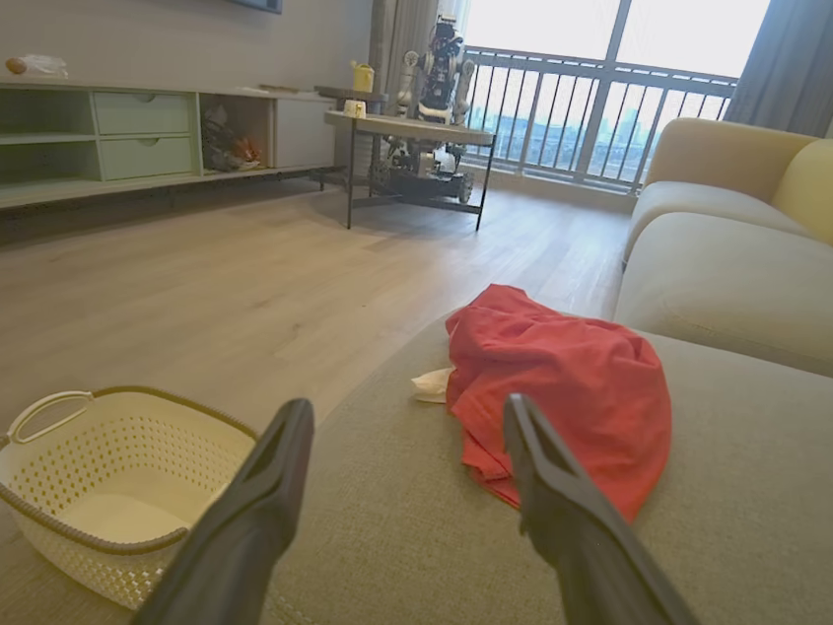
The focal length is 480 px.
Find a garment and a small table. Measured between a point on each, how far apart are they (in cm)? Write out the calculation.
Garment: at (562, 388), depth ≈ 29.4 cm
Small table: at (414, 127), depth ≈ 202.6 cm
Gap in the image plane ≈ 103.8 cm
Depth gap = 202.6 - 29.4 = 173.2 cm
Total distance = √(gap in the image plane² + depth gap²) = √(103.8² + 173.2²) = 201.9 cm
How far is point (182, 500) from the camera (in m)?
0.714
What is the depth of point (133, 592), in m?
0.525
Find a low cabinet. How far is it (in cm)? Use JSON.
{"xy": [70, 133], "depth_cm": 158.2}
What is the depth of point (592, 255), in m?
2.336
